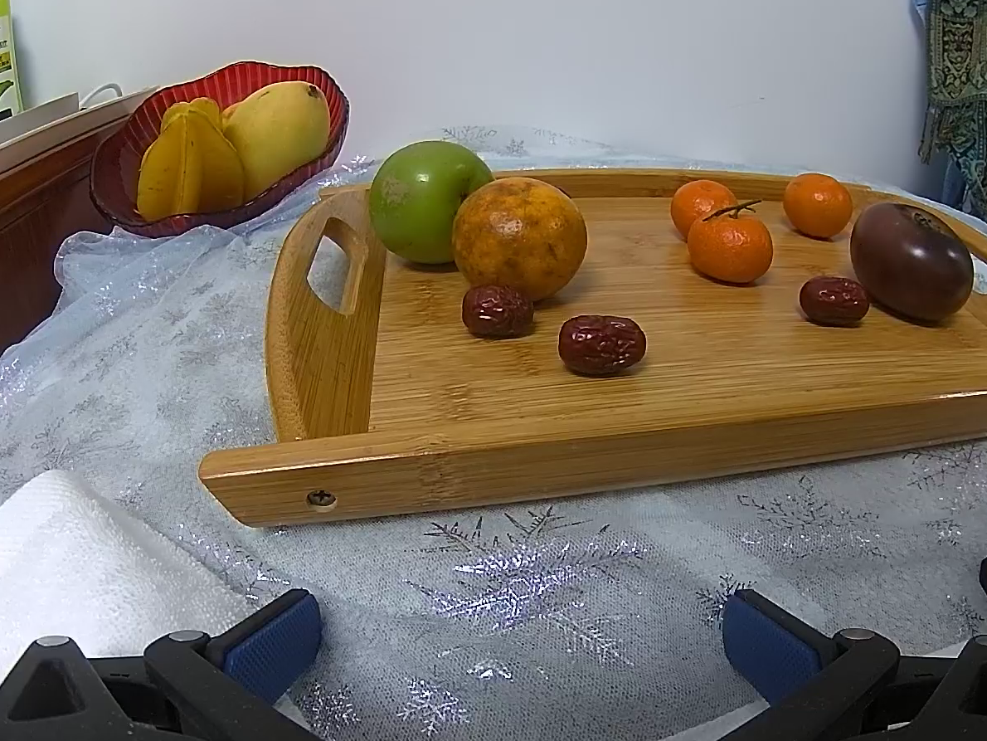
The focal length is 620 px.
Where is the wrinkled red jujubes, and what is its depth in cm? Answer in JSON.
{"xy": [601, 344], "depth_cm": 19.8}
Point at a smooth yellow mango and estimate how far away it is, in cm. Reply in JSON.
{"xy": [276, 134], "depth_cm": 36.1}
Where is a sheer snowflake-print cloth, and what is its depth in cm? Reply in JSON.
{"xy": [529, 574], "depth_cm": 15.7}
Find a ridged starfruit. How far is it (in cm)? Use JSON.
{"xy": [185, 163], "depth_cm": 32.5}
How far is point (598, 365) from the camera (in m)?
0.20
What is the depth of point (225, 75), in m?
0.44
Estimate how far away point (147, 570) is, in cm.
12.3
